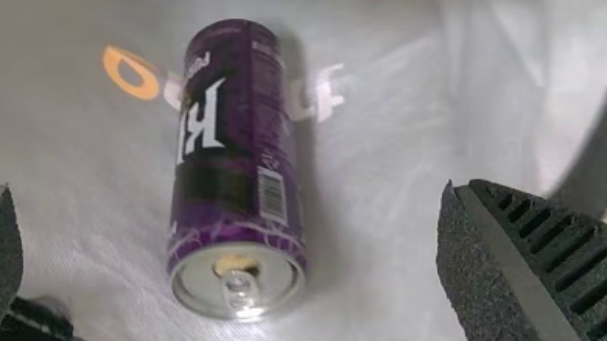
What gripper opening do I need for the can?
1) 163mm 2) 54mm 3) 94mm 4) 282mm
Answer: 2
